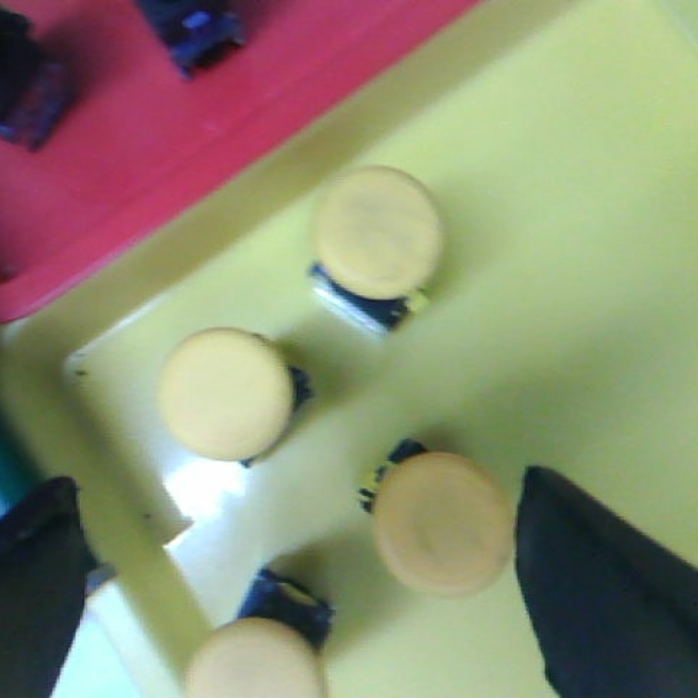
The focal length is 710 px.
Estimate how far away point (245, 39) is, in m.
0.29
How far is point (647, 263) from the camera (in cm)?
27.4
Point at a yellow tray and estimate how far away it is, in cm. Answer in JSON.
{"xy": [586, 342], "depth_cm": 27.1}
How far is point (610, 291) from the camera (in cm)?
27.3
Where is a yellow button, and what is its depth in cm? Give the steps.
Location: (377, 221)
Edges: (378, 166), (378, 298)
Apparent size = 298 − 166 = 132 px
Real size ≈ 3.8 cm
Depth = focal length × real size ÷ apparent size = 710 × 3.8 ÷ 132 = 20.4 cm
